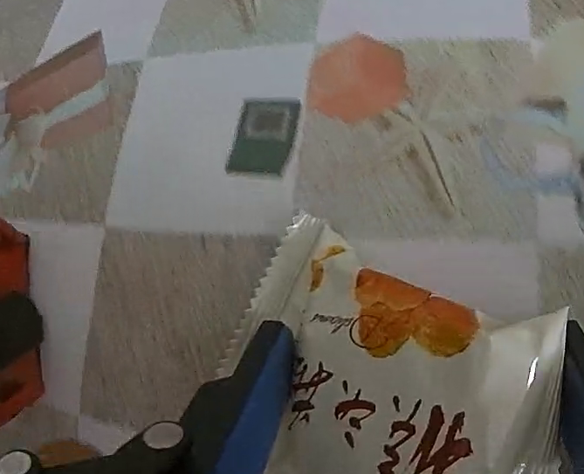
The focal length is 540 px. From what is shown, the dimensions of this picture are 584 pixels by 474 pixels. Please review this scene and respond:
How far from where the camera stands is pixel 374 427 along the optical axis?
0.105 metres

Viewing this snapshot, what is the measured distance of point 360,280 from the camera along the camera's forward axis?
121 mm

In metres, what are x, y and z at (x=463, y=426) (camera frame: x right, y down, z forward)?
(0.031, 0.037, 0.095)

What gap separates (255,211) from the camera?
15.3cm

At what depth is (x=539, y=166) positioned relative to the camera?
0.421 ft

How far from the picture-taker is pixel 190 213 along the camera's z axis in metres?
0.160

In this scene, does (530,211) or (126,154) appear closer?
(530,211)

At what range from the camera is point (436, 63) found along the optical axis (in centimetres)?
14.6

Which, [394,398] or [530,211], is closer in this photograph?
[394,398]

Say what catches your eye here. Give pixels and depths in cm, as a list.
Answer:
- white snack packet [394, 352]: 10.9 cm

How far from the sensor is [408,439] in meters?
0.099

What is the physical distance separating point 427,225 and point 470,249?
0.042ft

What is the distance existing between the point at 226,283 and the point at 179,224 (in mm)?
25

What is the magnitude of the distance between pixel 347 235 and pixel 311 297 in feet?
0.076

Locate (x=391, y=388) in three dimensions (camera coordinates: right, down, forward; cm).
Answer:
(1.9, 3.1, 10.6)

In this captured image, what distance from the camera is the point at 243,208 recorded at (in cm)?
15.5

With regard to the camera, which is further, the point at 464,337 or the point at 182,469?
the point at 464,337

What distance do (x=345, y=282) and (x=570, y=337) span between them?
0.051 metres
